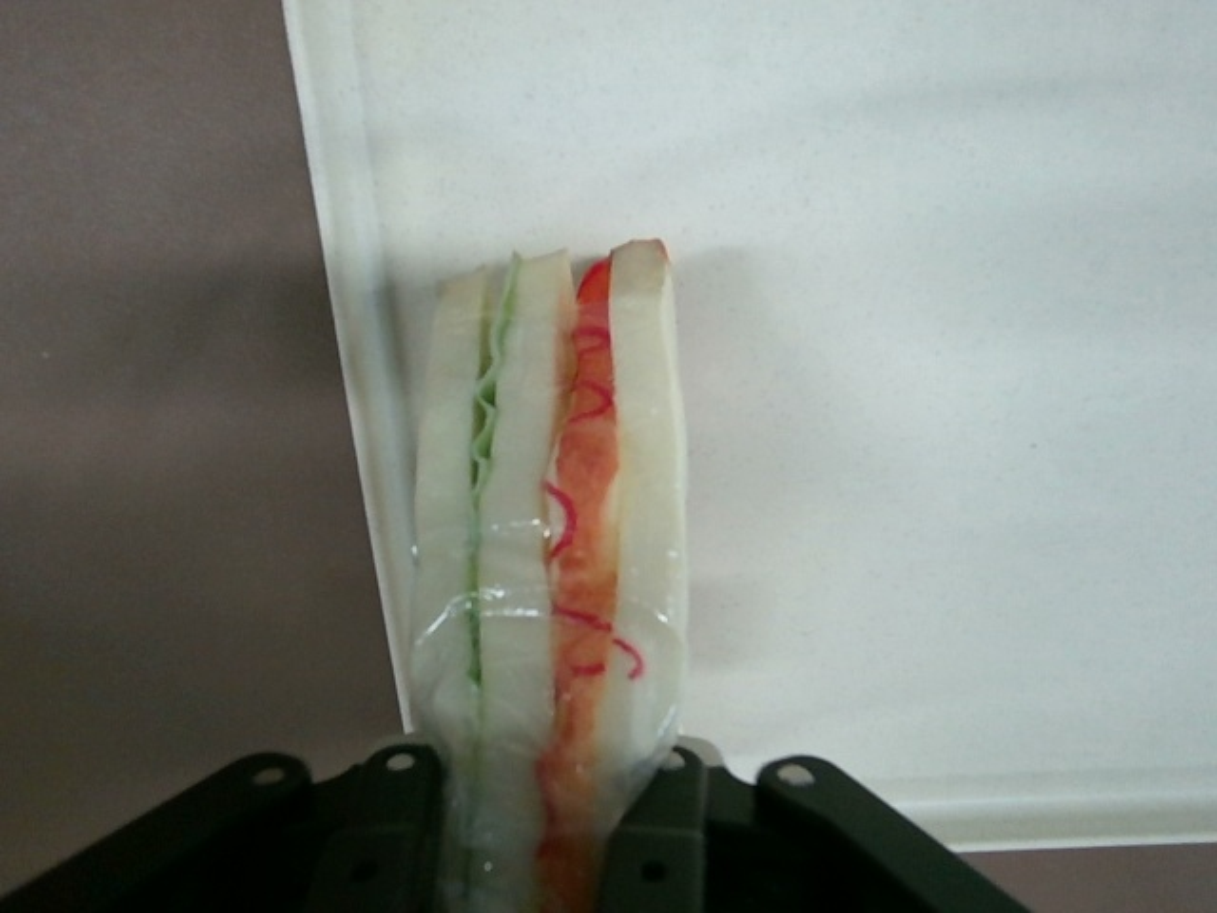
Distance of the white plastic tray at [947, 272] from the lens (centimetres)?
17.9 centimetres
